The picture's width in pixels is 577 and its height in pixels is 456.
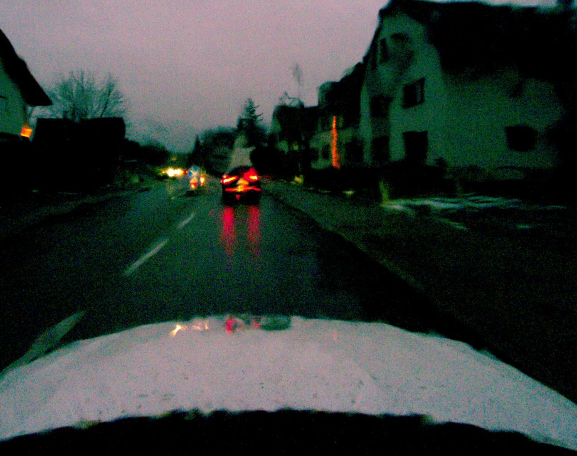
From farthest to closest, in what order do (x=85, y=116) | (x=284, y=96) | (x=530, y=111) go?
(x=85, y=116)
(x=284, y=96)
(x=530, y=111)

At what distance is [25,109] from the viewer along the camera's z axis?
28.5 metres

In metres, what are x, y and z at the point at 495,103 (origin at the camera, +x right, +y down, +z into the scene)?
(10.01, -6.01, 19.78)

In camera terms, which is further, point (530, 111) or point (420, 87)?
point (420, 87)

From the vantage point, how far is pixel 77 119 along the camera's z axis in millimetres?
35348

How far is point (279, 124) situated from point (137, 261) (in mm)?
53395

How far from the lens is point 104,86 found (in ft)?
113

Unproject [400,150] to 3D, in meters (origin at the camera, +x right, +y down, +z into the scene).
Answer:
(6.60, -4.57, 24.08)

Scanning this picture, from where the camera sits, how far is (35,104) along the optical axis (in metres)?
29.6

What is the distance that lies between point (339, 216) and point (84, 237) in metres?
6.65

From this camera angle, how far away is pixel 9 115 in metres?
26.0

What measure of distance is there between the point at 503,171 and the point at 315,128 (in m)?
24.4

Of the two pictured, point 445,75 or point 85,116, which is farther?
point 85,116

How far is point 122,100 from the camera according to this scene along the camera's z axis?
121 feet

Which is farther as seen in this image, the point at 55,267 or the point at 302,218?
the point at 302,218

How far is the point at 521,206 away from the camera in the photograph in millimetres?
12975

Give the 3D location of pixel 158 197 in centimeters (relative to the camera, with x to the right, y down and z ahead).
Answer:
(-753, -171, 2280)

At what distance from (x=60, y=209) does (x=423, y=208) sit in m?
13.2

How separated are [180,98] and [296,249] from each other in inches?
687

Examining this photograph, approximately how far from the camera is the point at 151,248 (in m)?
7.62

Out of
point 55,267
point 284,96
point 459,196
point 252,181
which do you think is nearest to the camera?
point 55,267

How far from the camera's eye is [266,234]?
359 inches

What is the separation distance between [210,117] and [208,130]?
74cm
